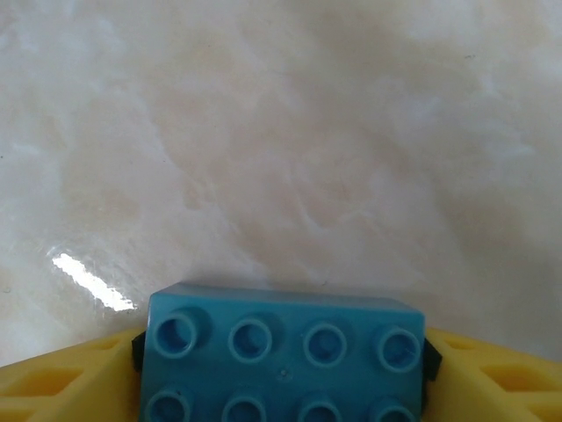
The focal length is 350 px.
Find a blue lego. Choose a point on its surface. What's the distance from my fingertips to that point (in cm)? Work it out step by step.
Where the fingertips would meet: at (283, 345), depth ≈ 9.3 cm
Blue lego: at (234, 355), depth ≈ 7.4 cm
Forward = object depth − fingertip depth = 7.4 − 9.3 = -1.9 cm
Right of the fingertips ≈ -1.0 cm
Down from the fingertips ≈ -0.5 cm
Distance = √(forward² + right² + down²) = √((-1.9)² + (-1.0)² + (-0.5)²) = 2.2 cm
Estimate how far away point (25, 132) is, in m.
0.099
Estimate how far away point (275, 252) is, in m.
0.098
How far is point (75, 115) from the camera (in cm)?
10.0
